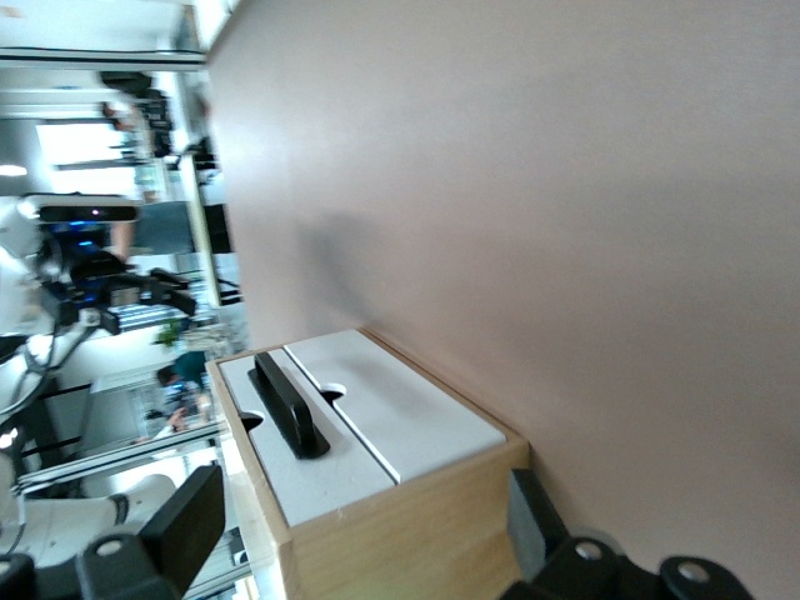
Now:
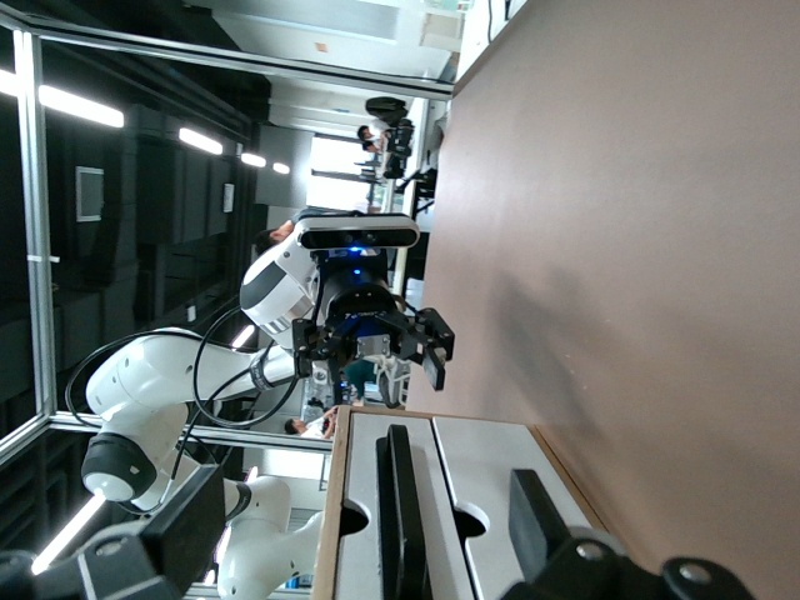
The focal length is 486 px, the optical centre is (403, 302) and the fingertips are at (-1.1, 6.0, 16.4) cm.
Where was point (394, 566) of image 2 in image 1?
[291, 428]
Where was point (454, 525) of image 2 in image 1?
[323, 399]
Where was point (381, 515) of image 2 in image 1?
[270, 412]
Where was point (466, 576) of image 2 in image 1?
[339, 419]
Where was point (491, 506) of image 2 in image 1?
[345, 379]
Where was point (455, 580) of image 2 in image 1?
[333, 422]
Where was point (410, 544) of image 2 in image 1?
[298, 407]
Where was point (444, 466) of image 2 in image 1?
[303, 370]
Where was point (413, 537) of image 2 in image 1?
[299, 402]
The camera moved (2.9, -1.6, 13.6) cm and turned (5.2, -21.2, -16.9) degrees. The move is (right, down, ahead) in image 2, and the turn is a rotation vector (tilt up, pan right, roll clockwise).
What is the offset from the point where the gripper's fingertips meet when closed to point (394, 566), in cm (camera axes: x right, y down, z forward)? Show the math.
In image 1: (291, 428)
Lens distortion: small
With the camera's turn undone = (291, 428) rotated by (-5.2, 21.2, 16.9) degrees = (432, 460)
Parallax in y = 460 − 566 = -106 px
Pixels from centre = 460 − 302 = 158 px
Depth = (focal length × move down − pixels from centre × move ahead) / parallax = (486 × (-1.6) − 158 × 13.6) / (-106) = (-777.6 − 2148.8) / (-106) = -2926.4 / (-106) = 27.6 cm
Right of the camera ≈ -0.5 cm
Down from the camera ≈ 15.2 cm
Offset = (right, down, depth) − fingertips = (-0.5, 15.2, 27.6) − (-1.1, 6.0, 16.4) = (0.6, 9.2, 11.2) cm
Between the fingers? no
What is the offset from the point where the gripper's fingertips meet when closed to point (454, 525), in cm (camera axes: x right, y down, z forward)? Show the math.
In image 1: (323, 399)
Lens distortion: small
With the camera's turn undone = (323, 399) rotated by (-5.2, 21.2, 16.9) degrees = (470, 444)
Parallax in y = 444 − 525 = -81 px
Pixels from centre = 444 − 302 = 142 px
Depth = (focal length × move down − pixels from centre × move ahead) / parallax = (486 × (-1.6) − 142 × 13.6) / (-81) = (-777.6 − 1931.2) / (-81) = -2708.8 / (-81) = 33.4 cm
Right of the camera ≈ 3.6 cm
Down from the camera ≈ 15.5 cm
Offset = (right, down, depth) − fingertips = (3.6, 15.5, 33.4) − (-1.1, 6.0, 16.4) = (4.7, 9.5, 17.0) cm
Between the fingers? no
